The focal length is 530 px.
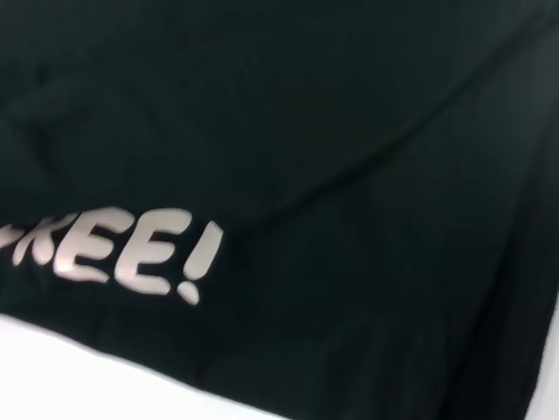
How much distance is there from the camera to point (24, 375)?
1.189 feet

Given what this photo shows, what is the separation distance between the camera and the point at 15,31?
1.356 feet

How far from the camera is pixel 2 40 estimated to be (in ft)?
1.362

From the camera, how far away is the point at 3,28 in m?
0.417

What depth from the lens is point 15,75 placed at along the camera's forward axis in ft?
1.328
